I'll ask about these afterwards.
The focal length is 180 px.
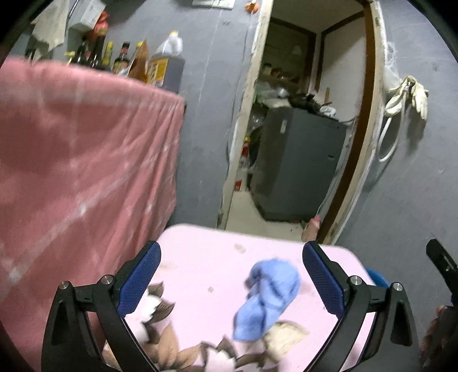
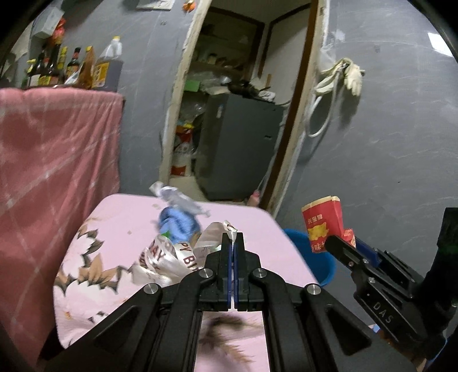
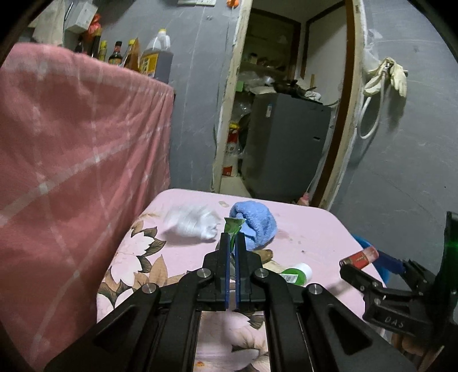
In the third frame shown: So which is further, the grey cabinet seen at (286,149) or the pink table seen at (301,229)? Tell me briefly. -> The more distant is the grey cabinet.
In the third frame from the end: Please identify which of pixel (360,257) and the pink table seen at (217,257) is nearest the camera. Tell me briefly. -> The pink table seen at (217,257) is the nearer one.
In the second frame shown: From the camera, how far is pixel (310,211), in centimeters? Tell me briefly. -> Somewhere near 17 centimeters.
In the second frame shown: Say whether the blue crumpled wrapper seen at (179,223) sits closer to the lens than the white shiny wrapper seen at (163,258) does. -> No
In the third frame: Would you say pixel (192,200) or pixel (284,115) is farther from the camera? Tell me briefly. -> The more distant is pixel (284,115).
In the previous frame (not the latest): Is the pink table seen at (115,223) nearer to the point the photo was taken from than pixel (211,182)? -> Yes
